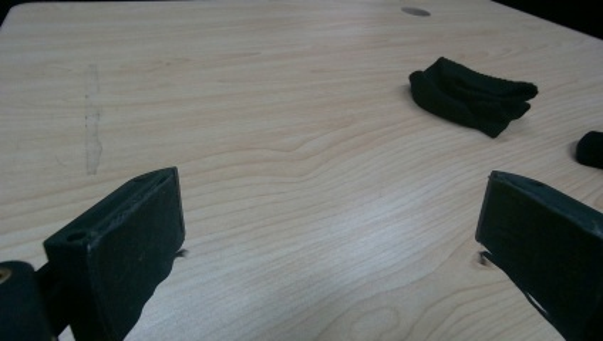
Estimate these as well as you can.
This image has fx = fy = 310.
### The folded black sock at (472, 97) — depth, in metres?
Around 0.252 m

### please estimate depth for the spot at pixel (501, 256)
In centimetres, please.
Around 8.3 cm

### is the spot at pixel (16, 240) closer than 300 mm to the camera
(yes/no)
Yes

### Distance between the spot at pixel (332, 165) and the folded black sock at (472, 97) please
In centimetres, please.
Around 14.0 cm

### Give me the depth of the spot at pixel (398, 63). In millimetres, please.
Around 347 mm

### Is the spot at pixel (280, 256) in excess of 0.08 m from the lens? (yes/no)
Yes

